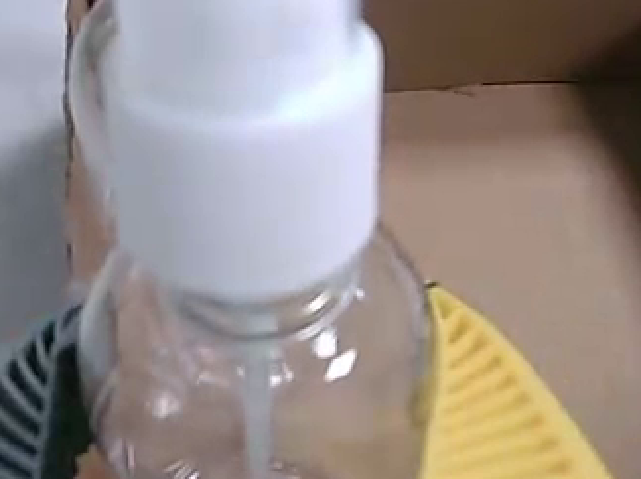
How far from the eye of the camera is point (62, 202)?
22.0 cm

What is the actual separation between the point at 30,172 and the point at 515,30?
134mm

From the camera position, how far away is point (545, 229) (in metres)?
0.231

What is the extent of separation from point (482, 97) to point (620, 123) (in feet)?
0.123

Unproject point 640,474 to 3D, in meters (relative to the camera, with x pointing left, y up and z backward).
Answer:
(-0.065, -0.048, -0.196)

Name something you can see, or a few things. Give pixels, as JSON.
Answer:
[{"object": "clear bottle", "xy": [257, 403]}]

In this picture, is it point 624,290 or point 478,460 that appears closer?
point 478,460

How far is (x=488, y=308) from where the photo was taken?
215 millimetres

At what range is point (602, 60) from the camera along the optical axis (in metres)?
0.256

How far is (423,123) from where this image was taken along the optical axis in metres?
0.248

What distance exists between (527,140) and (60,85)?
13.0 centimetres

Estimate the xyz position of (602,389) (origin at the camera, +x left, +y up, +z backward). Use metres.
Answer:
(-0.061, -0.032, -0.206)

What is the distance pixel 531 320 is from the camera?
8.45 inches

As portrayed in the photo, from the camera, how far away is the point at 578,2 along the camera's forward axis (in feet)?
0.778

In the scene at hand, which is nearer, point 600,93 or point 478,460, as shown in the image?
point 478,460

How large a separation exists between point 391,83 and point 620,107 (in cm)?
6.4

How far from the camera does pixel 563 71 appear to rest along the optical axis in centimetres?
25.8
